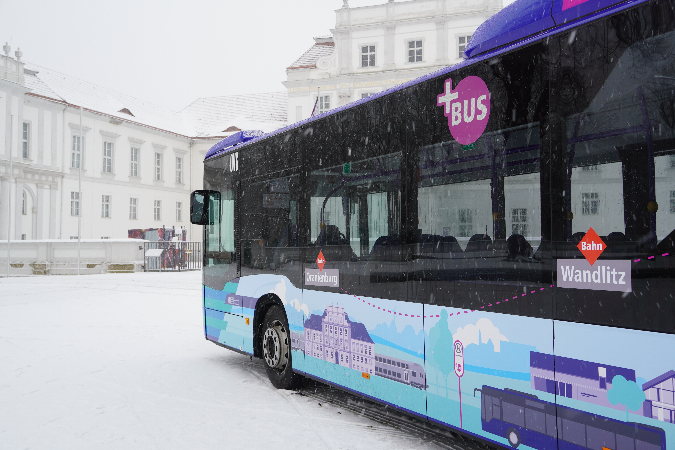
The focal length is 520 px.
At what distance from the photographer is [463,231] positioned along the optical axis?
11.9ft

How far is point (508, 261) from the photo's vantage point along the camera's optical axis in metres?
3.31

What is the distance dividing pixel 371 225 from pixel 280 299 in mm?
2001

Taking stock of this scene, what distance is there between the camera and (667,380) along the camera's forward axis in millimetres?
2494

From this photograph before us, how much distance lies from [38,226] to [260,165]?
108ft

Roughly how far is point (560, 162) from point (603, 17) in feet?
2.62

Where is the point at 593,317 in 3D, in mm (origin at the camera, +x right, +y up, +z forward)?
(1374, -498, 2787)

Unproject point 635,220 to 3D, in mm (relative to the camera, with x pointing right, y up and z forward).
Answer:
(1500, 24, 2619)

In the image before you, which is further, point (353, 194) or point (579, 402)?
point (353, 194)

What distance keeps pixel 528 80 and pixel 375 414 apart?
3.55 metres

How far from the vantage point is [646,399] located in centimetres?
257

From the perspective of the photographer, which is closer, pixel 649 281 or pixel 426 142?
pixel 649 281

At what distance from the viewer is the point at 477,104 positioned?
11.7 feet

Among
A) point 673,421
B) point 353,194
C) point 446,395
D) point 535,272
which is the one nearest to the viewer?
point 673,421

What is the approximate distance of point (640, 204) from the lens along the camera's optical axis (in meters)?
2.62

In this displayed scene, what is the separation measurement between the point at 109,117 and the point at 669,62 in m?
41.4

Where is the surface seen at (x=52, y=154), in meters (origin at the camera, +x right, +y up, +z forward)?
(-19.20, 4.78, 35.00)

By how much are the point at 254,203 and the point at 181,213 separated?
137 ft

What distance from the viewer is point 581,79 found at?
2.90 m

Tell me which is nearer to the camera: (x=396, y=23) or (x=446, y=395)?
(x=446, y=395)

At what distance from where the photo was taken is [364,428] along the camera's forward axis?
477 cm

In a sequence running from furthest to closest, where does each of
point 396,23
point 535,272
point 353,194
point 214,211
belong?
point 396,23
point 214,211
point 353,194
point 535,272

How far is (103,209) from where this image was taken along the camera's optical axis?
38.7m
